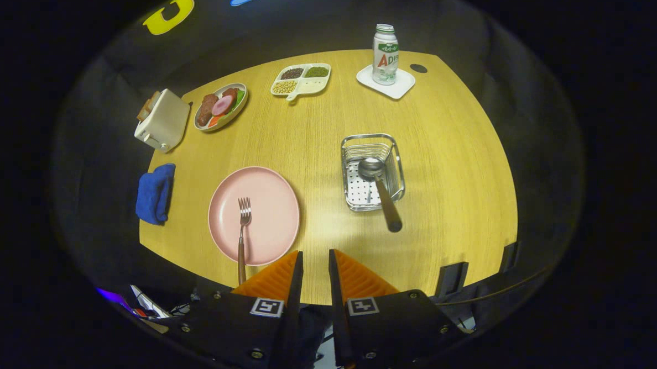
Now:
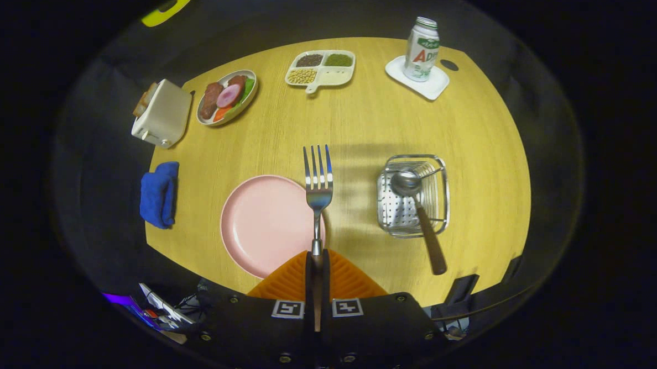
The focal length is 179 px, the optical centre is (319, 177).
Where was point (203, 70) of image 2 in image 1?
[200, 83]
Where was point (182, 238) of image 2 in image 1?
[174, 235]
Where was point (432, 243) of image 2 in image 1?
[390, 208]
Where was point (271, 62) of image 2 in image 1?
[259, 76]
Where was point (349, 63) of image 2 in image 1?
[325, 74]
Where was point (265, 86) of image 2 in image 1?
[254, 97]
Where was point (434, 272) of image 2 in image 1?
[391, 229]
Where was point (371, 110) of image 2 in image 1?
[341, 112]
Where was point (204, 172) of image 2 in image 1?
[198, 171]
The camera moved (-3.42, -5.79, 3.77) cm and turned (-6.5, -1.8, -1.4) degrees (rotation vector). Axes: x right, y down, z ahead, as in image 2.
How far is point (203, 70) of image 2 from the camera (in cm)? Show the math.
Match in image 1: (200, 83)
Lens distortion: too large to triangulate
Depth by eye ≈ 50.1 cm
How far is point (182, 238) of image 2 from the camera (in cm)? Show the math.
Match in image 1: (174, 235)
Lens distortion: too large to triangulate
Depth by eye ≈ 35.0 cm
